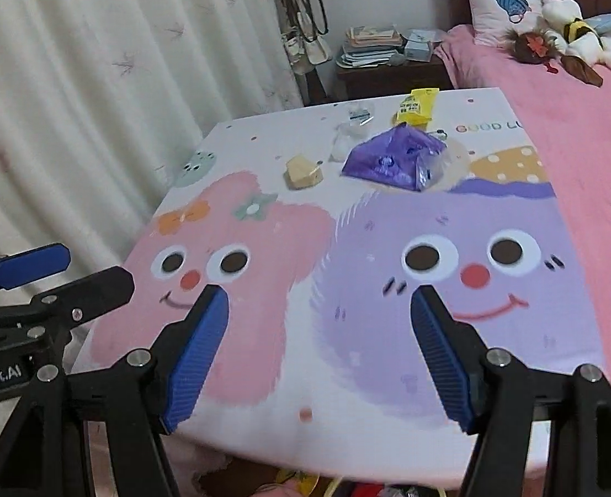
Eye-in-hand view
Tell me how far it is between the spot at pixel (421, 169) and the purple bag at (393, 157). Answer in metres. Leave out the unit.
Answer:
0.055
What's the spatial distance between the spot at pixel (468, 168) and the spot at pixel (191, 233), in metres? Leave out the unit.
Answer:
0.451
depth check: the spot at pixel (191, 233) vs the spot at pixel (120, 355), which is farther
Answer:
spot at pixel (191, 233)
Estimate the true distance between the spot at pixel (516, 301) and the spot at pixel (129, 116). Answer in metres. Leave out the unit.
Answer:
0.718
Check whether the distance from the camera to the purple bag at (393, 157) exceeds 0.25 m. Write 1 for yes and 0 for no.
Answer:
1
camera to the spot at pixel (421, 169) distance pls
Answer in metres. Leave out the unit.
Answer:
0.441
